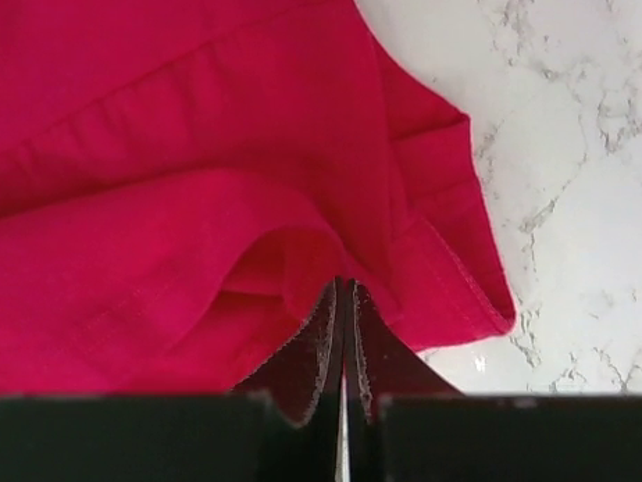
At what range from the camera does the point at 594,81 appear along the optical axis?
0.181 metres

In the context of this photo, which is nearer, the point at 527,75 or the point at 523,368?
the point at 527,75

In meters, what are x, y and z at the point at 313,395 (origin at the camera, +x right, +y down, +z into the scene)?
(-0.001, 0.022, 0.078)

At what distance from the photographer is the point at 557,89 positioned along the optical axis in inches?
7.17

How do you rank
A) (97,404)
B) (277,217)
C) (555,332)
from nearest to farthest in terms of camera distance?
(97,404) < (277,217) < (555,332)

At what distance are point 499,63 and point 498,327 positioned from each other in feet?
0.297

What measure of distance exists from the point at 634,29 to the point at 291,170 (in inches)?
5.00

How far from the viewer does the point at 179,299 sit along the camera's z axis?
182 millimetres

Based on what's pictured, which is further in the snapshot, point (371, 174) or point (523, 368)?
point (523, 368)

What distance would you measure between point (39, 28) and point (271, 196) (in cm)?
9.0

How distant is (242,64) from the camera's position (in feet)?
0.568

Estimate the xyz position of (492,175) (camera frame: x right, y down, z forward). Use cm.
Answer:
(6.1, -2.3, 19.0)

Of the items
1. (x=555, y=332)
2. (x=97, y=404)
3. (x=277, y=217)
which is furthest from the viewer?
(x=555, y=332)

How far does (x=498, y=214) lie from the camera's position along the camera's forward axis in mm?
193

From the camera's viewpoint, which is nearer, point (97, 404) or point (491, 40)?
point (97, 404)

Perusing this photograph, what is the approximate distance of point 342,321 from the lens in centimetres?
11.5

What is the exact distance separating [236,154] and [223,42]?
0.036 m

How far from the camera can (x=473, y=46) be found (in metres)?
0.180

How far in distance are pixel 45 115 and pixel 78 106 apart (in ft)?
0.038

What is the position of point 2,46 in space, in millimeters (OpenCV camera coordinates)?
(-101, -62, 175)

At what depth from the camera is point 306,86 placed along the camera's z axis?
6.83 inches

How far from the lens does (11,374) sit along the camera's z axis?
19.5 centimetres

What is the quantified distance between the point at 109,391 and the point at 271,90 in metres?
0.118
